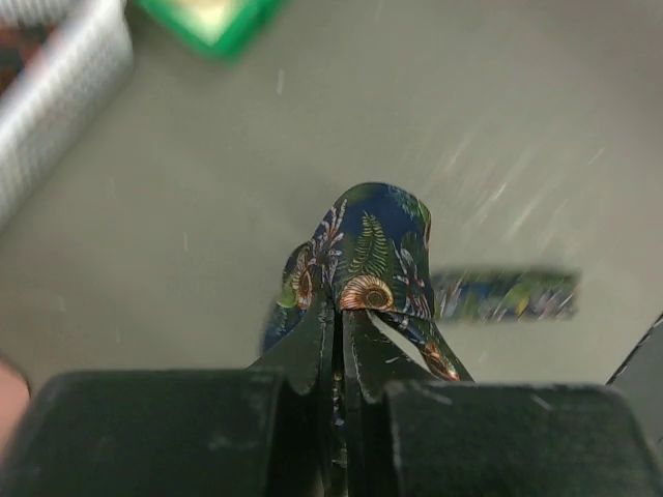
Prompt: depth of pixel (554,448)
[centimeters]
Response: Around 3.0cm.

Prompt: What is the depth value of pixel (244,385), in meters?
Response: Around 0.034m.

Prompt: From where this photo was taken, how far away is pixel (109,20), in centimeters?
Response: 30.6cm or so.

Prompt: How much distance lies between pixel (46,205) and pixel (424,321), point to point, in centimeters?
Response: Somewhere around 38.8cm.

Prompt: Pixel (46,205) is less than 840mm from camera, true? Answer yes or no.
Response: yes

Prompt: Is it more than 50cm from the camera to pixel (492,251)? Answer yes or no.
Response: no

